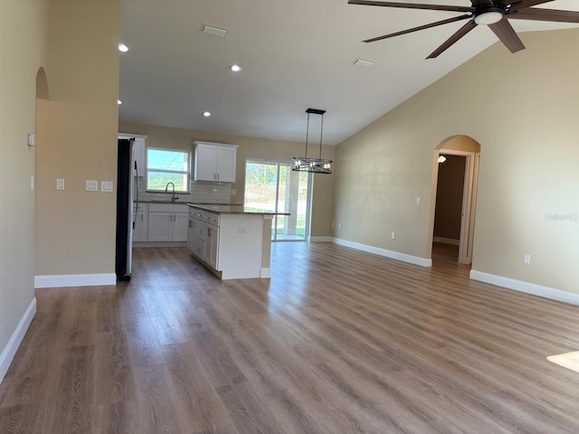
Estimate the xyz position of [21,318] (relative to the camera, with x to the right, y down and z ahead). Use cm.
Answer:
(-195, 74, 262)

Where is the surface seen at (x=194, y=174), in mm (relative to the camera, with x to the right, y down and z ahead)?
(-2058, -927, 7781)

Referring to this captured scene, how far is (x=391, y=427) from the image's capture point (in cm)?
181

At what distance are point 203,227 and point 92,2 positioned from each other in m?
2.99

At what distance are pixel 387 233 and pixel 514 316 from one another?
3684 millimetres

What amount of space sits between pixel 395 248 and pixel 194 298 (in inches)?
177

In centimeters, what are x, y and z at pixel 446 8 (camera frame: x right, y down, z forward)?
(114, -152, 263)

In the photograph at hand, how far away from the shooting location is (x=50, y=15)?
3.74m

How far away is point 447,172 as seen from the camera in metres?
9.86

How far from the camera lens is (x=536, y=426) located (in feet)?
6.17

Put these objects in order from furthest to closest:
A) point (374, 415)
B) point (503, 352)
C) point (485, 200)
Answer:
point (485, 200)
point (503, 352)
point (374, 415)

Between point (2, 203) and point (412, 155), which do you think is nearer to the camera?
point (2, 203)

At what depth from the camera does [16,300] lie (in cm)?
247

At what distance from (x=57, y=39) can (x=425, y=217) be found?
5837mm

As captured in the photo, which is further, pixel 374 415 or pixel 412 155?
pixel 412 155

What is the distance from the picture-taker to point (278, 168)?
8930mm

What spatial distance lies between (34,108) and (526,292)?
5.89 meters

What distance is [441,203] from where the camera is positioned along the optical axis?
1003 cm

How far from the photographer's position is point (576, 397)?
220 cm

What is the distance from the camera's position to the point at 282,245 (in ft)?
27.3

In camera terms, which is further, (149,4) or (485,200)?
(485,200)

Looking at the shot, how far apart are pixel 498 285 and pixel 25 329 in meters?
5.53

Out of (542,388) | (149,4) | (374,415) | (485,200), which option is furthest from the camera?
(485,200)
